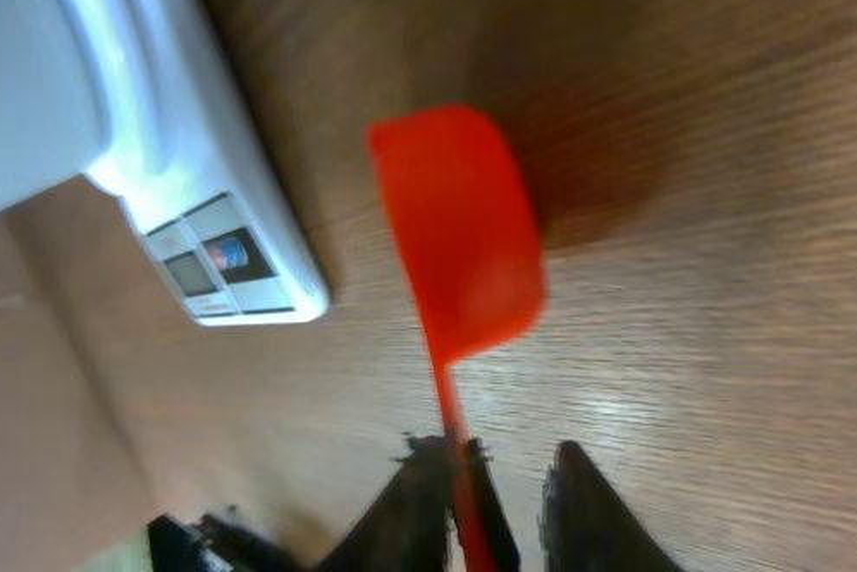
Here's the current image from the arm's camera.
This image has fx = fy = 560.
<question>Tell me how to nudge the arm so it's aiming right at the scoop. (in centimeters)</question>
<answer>1.0 to the left, then 3.6 up</answer>
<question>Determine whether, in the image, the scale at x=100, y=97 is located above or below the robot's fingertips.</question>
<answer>above</answer>
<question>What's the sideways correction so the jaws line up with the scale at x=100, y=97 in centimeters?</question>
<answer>16.2 to the left</answer>
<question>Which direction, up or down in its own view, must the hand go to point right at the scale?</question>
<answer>up</answer>
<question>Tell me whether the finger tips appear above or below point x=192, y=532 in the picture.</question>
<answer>above</answer>
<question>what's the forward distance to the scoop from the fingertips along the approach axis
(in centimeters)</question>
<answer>3.5</answer>
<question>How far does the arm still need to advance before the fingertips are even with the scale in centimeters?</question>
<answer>15.4</answer>
